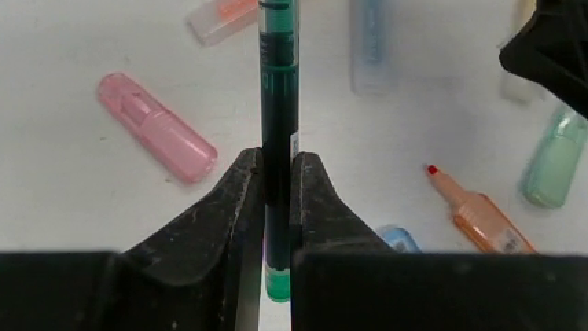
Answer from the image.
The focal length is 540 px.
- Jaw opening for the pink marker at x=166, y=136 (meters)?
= 0.025
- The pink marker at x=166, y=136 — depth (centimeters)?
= 32.1
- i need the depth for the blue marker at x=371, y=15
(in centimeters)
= 35.9
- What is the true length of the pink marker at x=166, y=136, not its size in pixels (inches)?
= 3.3
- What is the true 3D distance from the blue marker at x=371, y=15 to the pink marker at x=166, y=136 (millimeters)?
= 154
